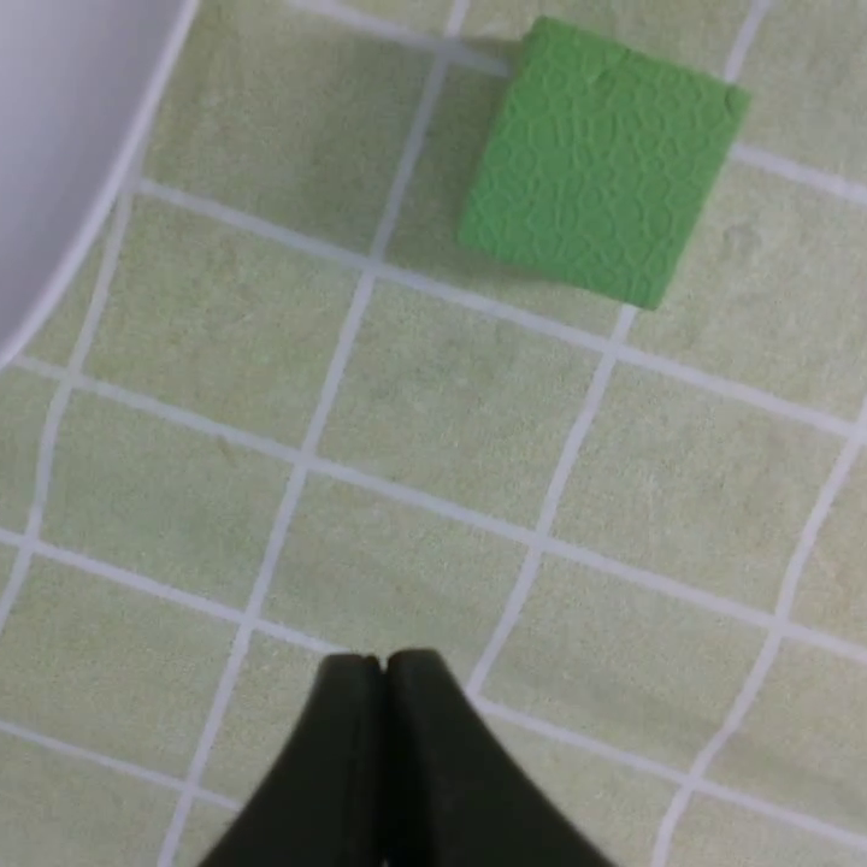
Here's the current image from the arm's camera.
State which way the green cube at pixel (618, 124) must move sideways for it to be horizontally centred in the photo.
left
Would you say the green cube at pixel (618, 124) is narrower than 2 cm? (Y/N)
N
